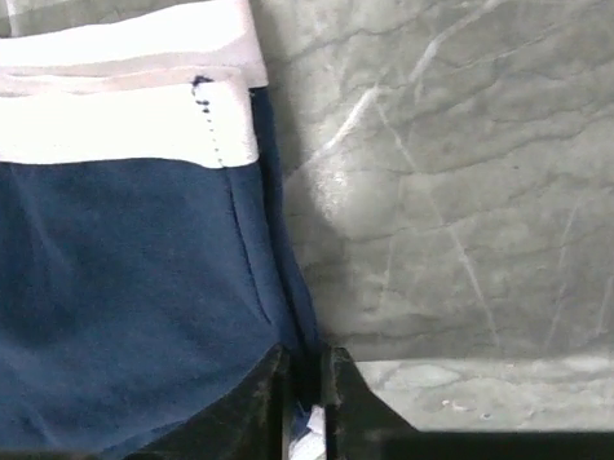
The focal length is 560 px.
[request] find the forward offset of the underwear at pixel <38, 172> from the fingertips along the gripper's axis
In centimeters, please. No need to be exact.
[reply] Around 3 cm forward.
[request] left or right of the jaws: the underwear at pixel <38, 172>
[reply] left
